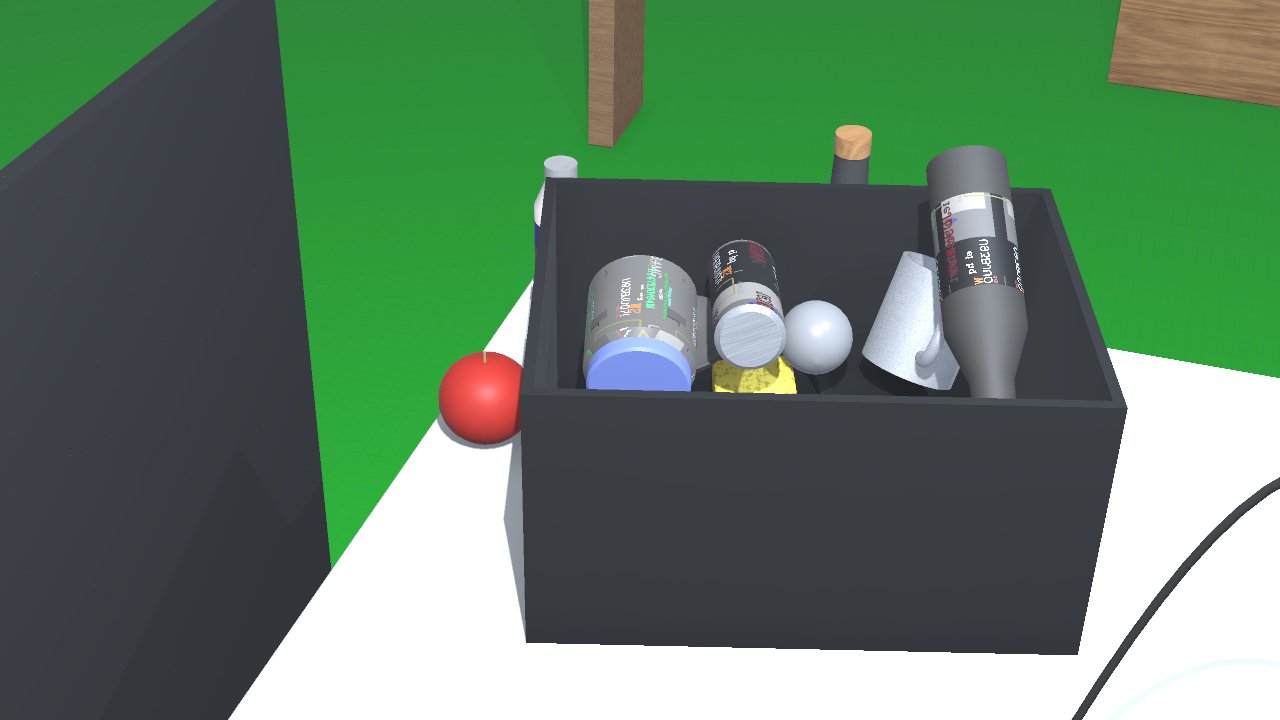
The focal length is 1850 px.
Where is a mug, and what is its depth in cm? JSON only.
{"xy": [912, 327], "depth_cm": 140.0}
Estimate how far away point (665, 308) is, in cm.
134.9
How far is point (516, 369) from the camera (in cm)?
151.5
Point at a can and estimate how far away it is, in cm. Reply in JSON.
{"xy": [746, 305], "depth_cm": 134.6}
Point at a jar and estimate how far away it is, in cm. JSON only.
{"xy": [641, 326], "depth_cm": 132.8}
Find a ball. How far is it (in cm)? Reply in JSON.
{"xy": [817, 337], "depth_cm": 139.4}
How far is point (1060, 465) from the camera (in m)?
1.244
